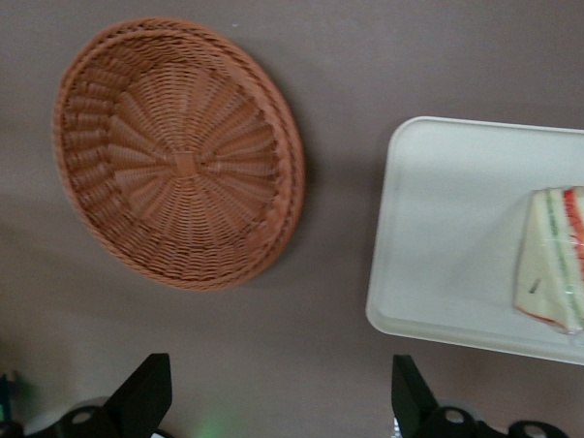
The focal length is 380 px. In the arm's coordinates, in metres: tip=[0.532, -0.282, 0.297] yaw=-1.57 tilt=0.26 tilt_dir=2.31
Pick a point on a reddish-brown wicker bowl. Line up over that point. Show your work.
Reddish-brown wicker bowl: pixel (126, 97)
Spot straight below the gripper: (349, 199)
Gap right in the image ≈ -0.258 m
Gap up in the image ≈ 0.114 m
Image right, in the arm's axes = (cos(yaw), sin(yaw)) = (cos(-1.57), sin(-1.57)) = (0.001, -1.000)
Image up, in the arm's axes = (-sin(yaw), cos(yaw)) = (1.000, 0.001)
Move = gap right * image right + gap up * image up = -0.258 * (0.001, -1.000) + 0.114 * (1.000, 0.001) = (0.114, 0.258) m
New position = tip + move = (0.532, -0.282) + (0.114, 0.258) = (0.646, -0.024) m
Distance to move = sqrt(0.114^2 + 0.258^2) = 0.282 m
Already lined up (within 0.02 m)? 0.282 >= 0.02, so no
